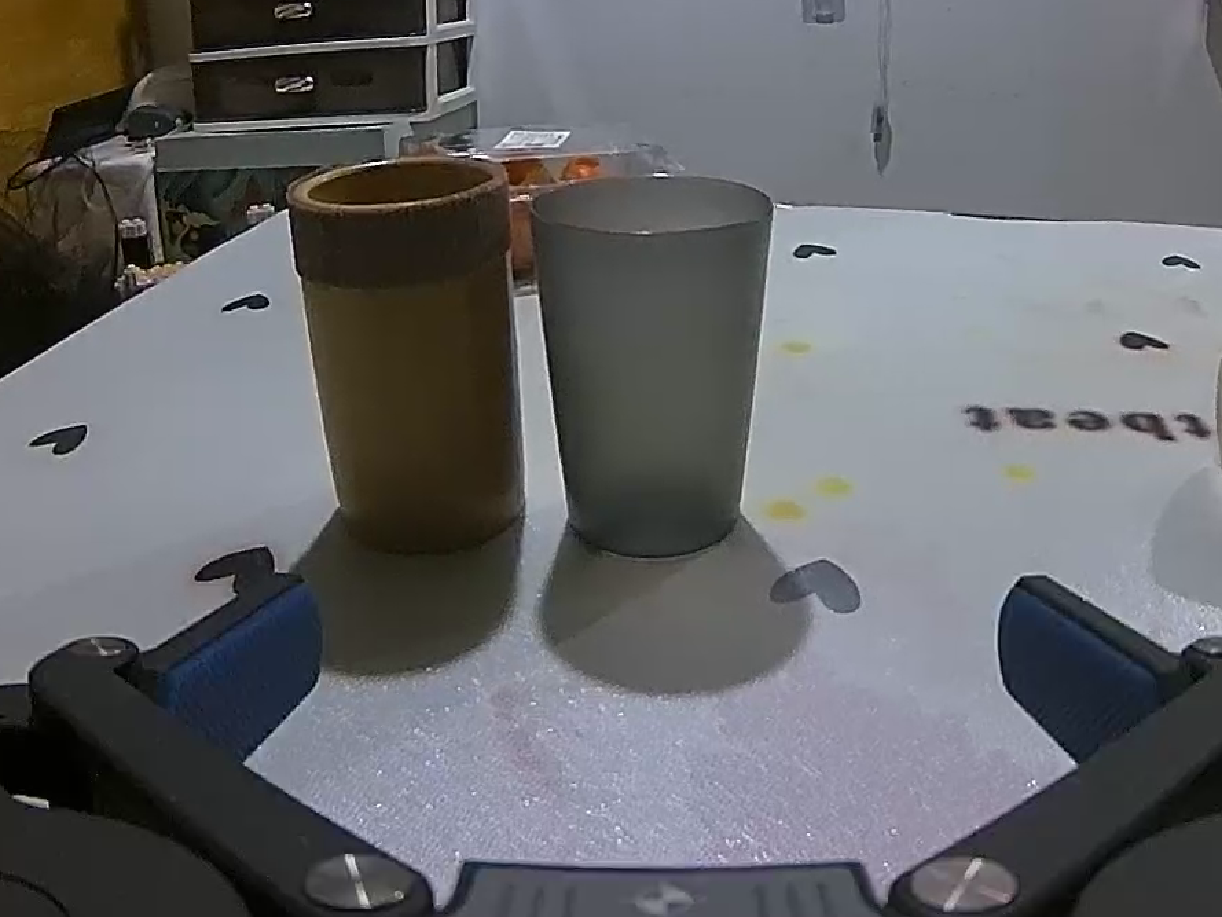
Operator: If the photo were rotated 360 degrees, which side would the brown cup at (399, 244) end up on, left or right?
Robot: Left
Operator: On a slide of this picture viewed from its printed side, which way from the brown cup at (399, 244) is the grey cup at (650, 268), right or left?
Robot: Right
